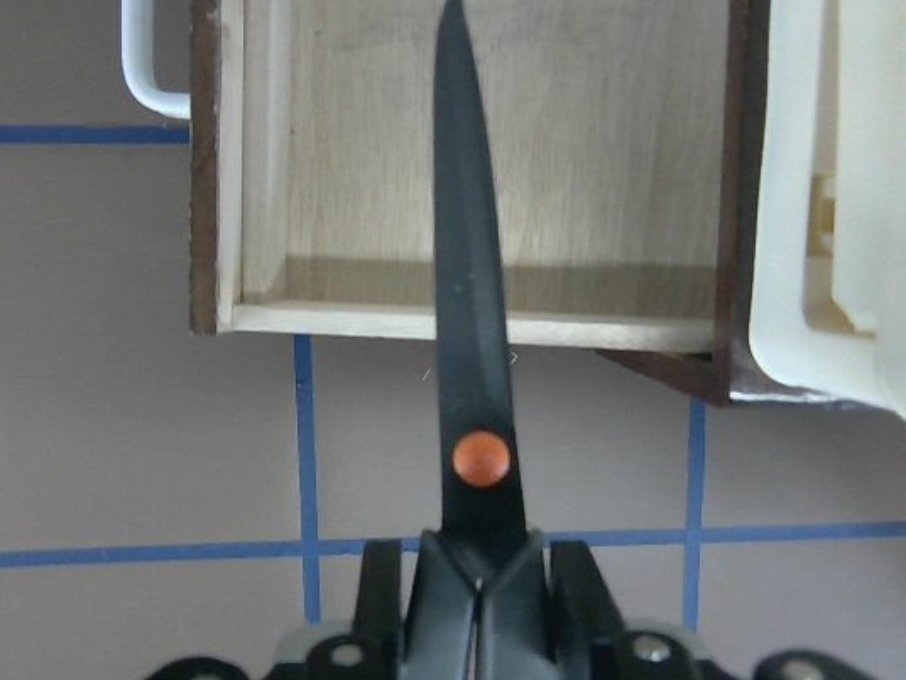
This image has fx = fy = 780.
Measured across, the blade comes to 1.2 cm.
